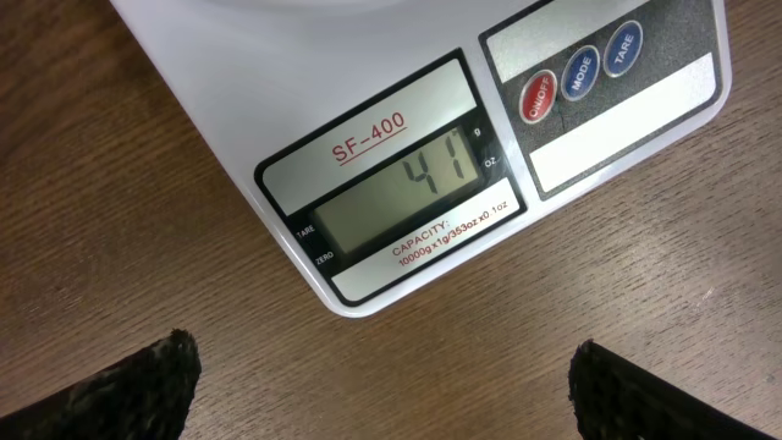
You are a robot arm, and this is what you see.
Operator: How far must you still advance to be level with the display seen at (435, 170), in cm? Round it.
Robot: 4
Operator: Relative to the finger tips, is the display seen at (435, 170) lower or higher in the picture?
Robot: higher
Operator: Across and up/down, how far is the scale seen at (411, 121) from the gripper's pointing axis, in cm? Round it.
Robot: 1 right / 5 up
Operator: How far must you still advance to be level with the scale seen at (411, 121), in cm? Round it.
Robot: 4
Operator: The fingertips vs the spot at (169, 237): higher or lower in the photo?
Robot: lower
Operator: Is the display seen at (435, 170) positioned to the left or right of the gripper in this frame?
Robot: right
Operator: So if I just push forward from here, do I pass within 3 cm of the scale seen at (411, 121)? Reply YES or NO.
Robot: NO
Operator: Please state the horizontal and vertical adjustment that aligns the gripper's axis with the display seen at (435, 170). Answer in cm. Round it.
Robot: 1 right / 3 up
